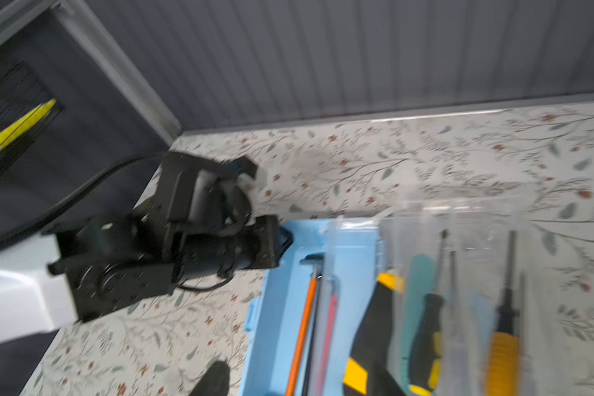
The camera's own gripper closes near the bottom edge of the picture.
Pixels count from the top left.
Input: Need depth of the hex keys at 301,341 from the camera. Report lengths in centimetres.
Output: That's 39.1 cm.
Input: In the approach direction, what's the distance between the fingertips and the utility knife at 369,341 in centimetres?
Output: 14.4 cm in the pointing direction.
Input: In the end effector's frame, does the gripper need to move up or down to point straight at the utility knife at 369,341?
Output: It's down.
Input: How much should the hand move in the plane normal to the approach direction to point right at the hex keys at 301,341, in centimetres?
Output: Go 0.9 cm to the right and 23.4 cm down.
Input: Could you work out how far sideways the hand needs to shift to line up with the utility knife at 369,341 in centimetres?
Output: From here, 7.9 cm to the right.
